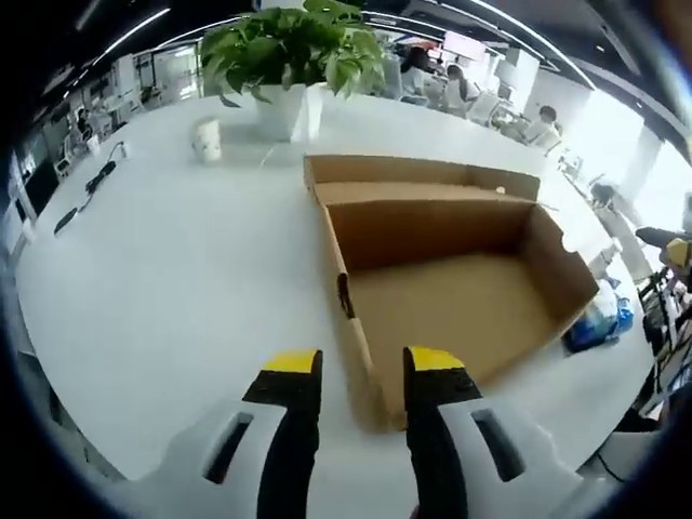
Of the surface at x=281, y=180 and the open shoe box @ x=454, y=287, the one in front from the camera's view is the open shoe box @ x=454, y=287.
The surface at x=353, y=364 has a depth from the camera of 17.7 centimeters.
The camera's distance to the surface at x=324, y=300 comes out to 21.3 centimeters.
